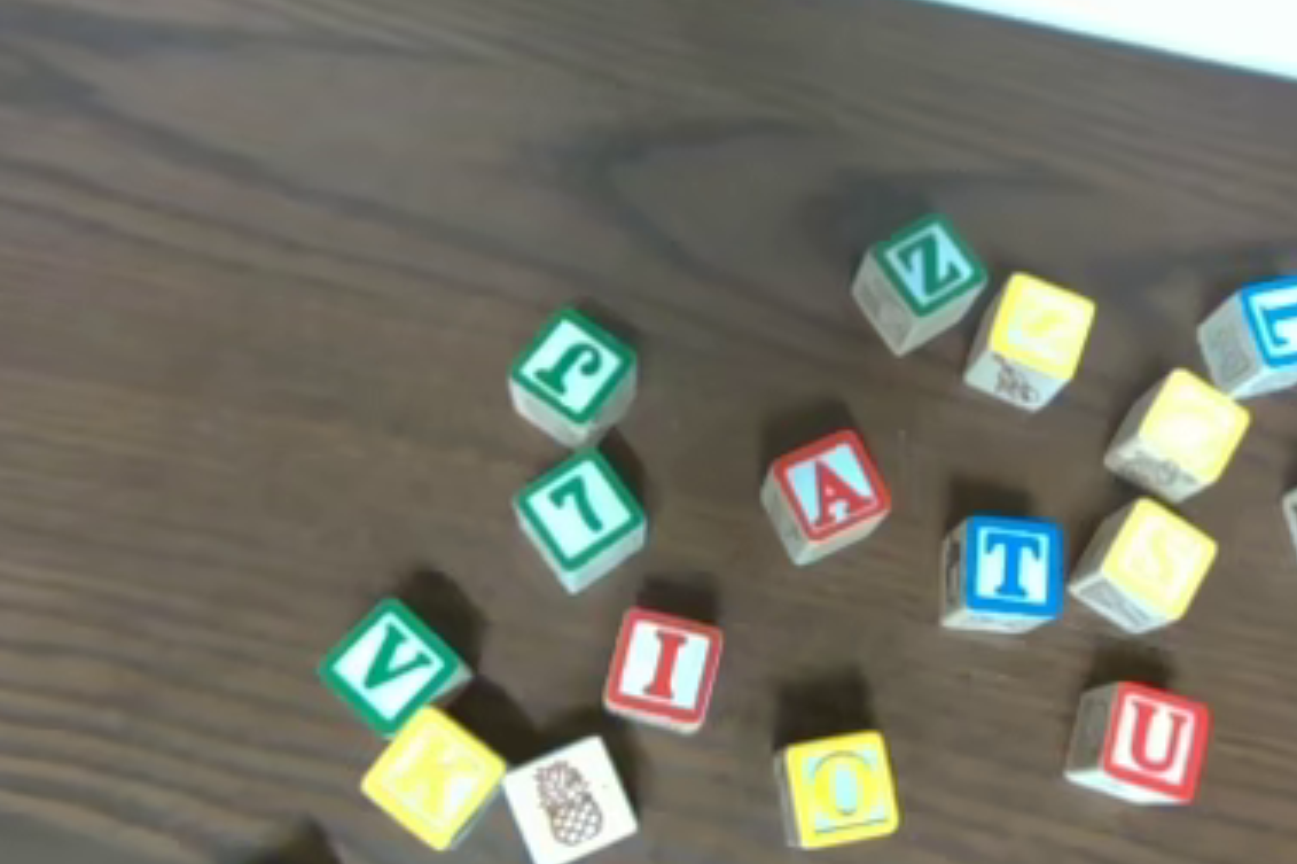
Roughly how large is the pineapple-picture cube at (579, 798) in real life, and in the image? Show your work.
Real span ~ 3.1 cm
Edge pixels: (520, 825), (621, 781)
Span in the image = sqrt((621 - 520)**2 + (825 - 781)**2) = 110 px
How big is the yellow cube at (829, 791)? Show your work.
Real span ~ 3.3 cm
Edge pixels: (784, 801), (892, 779)
Span in the image = sqrt((892 - 784)**2 + (801 - 779)**2) = 110 px
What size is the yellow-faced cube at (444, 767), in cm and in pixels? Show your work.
Real span ~ 3.1 cm
Edge pixels: (400, 824), (470, 735)
Span in the image = sqrt((470 - 400)**2 + (824 - 735)**2) = 113 px
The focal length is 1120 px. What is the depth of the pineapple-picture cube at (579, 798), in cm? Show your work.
Distance = focal length * real span / span in the image = 1120 * 3.1 / 110 = 31.6 cm
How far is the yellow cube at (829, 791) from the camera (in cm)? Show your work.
Distance = focal length * real span / span in the image = 1120 * 3.3 / 110 = 33.6 cm
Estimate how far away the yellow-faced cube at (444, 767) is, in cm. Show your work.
Distance = focal length * real span / span in the image = 1120 * 3.1 / 113 = 30.7 cm
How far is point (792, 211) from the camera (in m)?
0.399
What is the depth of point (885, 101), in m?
0.412
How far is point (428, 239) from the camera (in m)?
0.383
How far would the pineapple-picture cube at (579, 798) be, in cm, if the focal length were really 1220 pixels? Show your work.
Distance = focal length * real span / span in the image = 1220 * 3.1 / 110 = 34.4 cm
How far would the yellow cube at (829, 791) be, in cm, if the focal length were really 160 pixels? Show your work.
Distance = focal length * real span / span in the image = 160 * 3.3 / 110 = 4.8 cm
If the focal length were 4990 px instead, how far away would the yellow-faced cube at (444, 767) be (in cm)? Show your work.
Distance = focal length * real span / span in the image = 4990 * 3.1 / 113 = 136.9 cm
